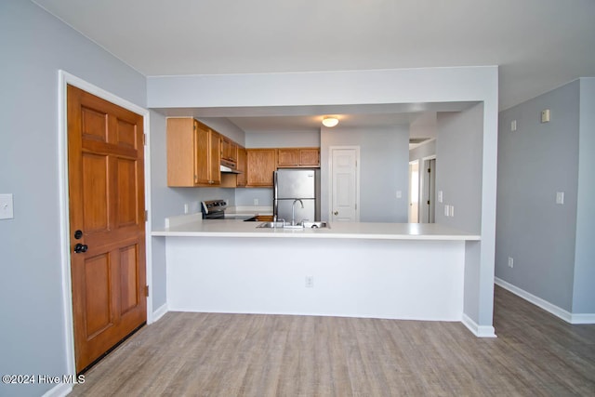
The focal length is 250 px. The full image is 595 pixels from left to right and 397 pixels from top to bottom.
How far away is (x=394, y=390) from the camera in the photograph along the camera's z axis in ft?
5.43

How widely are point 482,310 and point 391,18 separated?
2497mm

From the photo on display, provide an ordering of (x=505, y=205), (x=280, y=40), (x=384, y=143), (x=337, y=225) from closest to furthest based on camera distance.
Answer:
(x=280, y=40), (x=337, y=225), (x=505, y=205), (x=384, y=143)

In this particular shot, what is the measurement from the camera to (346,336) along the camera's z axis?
2.27 m

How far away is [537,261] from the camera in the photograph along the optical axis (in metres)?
2.88

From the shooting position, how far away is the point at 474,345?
2143 mm

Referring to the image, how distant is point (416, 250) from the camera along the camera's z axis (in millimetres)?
2555

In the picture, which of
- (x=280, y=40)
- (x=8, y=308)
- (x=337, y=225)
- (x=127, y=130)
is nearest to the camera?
(x=8, y=308)

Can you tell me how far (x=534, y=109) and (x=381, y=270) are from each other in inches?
102

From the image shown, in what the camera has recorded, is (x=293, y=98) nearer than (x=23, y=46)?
No

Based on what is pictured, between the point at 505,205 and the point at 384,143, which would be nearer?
the point at 505,205

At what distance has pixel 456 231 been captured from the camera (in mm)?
2416

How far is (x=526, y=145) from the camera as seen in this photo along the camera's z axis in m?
3.02

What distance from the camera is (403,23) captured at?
64.9 inches

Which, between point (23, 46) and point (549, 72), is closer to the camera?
point (23, 46)

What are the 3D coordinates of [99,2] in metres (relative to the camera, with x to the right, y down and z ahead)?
(-1.14, -1.13, 1.47)

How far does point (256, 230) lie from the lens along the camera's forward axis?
8.33 feet

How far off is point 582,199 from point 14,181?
4.41m

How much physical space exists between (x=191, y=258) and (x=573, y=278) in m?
3.86

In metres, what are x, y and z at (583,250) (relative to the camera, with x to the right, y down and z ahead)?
(2.79, 0.51, 2.48)

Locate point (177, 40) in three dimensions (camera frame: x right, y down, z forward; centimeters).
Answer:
(-87, -115, 184)

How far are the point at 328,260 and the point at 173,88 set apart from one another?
2.27 metres

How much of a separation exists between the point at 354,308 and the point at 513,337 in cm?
139
